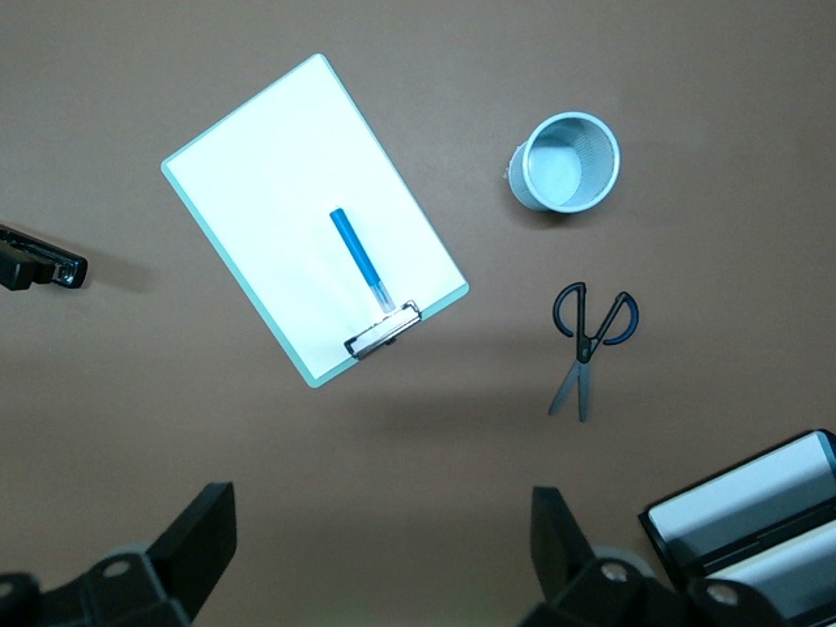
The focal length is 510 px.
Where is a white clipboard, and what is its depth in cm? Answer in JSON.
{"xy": [281, 170], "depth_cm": 56.4}
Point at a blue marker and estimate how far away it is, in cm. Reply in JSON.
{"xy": [357, 257], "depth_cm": 55.9}
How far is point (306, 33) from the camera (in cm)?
54.6
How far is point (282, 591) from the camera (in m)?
0.637
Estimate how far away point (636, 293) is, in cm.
57.6
